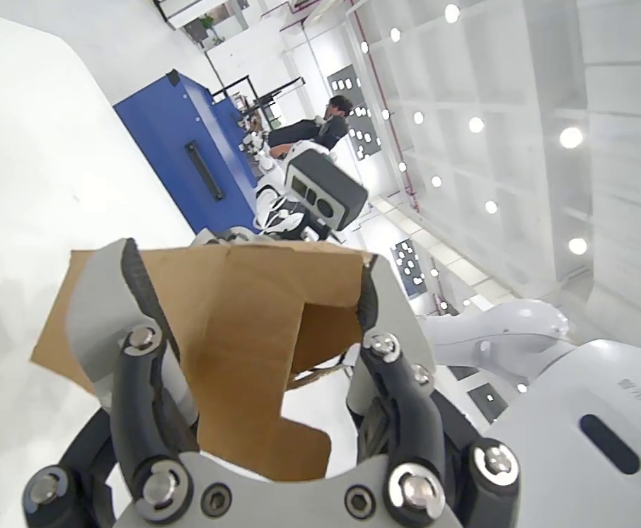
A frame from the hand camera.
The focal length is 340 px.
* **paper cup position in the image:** Paper cup not found.
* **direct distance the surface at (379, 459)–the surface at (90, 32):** 3.65 m.
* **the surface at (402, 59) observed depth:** 5.89 m.
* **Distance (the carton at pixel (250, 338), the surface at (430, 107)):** 6.60 m.
